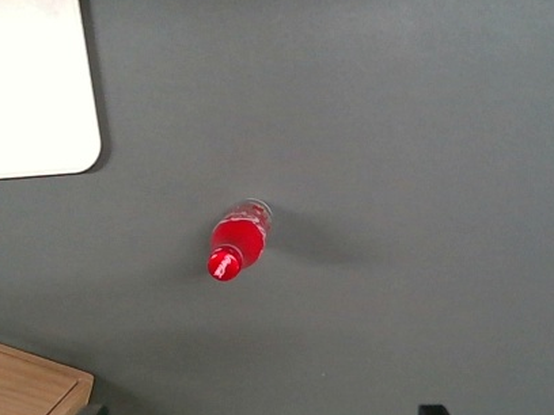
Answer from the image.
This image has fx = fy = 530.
pixel column 437, row 86 camera distance = 57 cm
pixel column 530, row 311 camera distance = 61 cm
pixel column 222, row 233 camera distance = 52 cm
pixel column 171, row 113 camera distance = 59 cm
pixel column 340, row 71 camera distance = 58 cm
pixel column 110, row 12 camera distance = 58 cm
pixel column 364, row 400 range from camera = 65 cm
point-to-point distance pixel column 437, row 86–pixel column 171, row 113 = 30 cm
